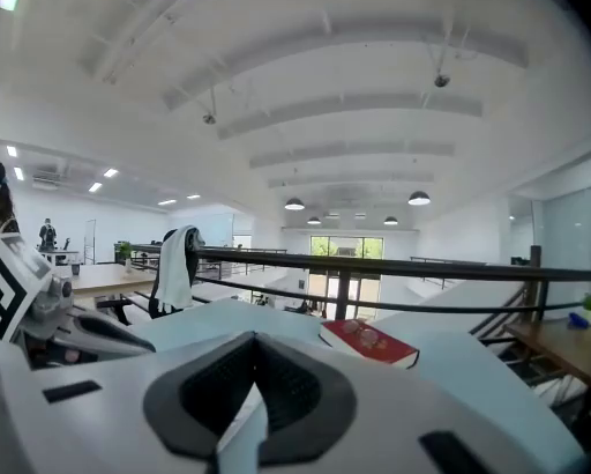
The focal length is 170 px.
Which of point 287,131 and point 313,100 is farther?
point 287,131

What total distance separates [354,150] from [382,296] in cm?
468.1

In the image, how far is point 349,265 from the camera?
88.8 centimetres

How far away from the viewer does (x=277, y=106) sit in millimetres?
2936

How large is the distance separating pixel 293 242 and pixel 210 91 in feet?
17.39

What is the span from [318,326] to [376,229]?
19.894 ft

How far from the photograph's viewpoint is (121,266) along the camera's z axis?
1.30 meters

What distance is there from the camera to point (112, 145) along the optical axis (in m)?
1.66

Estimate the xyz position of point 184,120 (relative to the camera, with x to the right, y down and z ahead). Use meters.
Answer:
(-2.058, -2.341, 2.647)

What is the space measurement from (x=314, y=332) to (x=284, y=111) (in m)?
3.73

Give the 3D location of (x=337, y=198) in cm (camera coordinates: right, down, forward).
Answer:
(151.2, -137.3, 623.4)

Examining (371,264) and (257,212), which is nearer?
(371,264)

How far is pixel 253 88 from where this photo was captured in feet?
7.93

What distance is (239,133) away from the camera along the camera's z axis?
3316mm

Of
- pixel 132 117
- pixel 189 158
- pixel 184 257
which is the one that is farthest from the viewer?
pixel 189 158

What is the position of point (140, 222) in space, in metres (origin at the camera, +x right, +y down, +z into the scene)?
(-5.154, -0.583, 4.468)

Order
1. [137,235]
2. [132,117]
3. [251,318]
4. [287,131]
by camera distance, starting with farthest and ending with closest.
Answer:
[137,235]
[287,131]
[132,117]
[251,318]

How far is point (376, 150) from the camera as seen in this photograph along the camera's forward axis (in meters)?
3.98

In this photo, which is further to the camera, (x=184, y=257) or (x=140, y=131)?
(x=140, y=131)

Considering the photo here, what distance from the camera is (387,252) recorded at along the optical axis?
5957mm

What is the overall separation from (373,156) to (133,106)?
5.19m

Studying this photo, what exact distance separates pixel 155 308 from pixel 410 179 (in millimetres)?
6195

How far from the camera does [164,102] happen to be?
2145mm
